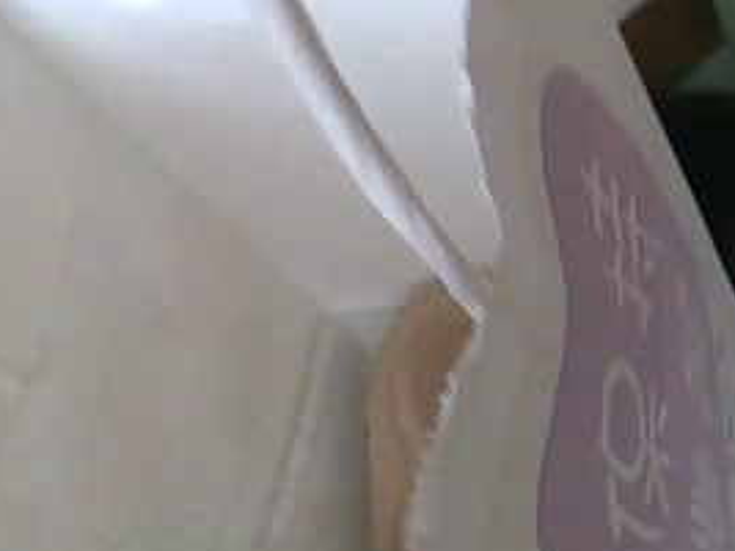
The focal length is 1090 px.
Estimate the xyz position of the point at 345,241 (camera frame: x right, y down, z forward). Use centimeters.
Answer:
(-0.6, -0.9, 27.0)

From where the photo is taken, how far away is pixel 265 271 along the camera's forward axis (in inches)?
10.91

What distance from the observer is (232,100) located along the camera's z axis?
217 millimetres

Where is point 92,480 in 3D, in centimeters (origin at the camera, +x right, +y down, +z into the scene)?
(-5.8, 4.3, 22.4)

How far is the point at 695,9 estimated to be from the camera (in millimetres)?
411

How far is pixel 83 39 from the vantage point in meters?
0.202

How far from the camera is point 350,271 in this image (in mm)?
285

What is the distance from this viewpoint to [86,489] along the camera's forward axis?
0.222 m

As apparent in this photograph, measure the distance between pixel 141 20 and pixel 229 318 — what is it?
0.295 feet

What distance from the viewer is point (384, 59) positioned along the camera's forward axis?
7.67 inches

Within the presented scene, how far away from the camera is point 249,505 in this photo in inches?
10.70

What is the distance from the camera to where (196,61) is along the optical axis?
8.11 inches

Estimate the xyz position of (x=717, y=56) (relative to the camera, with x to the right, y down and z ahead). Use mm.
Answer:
(131, -84, 432)
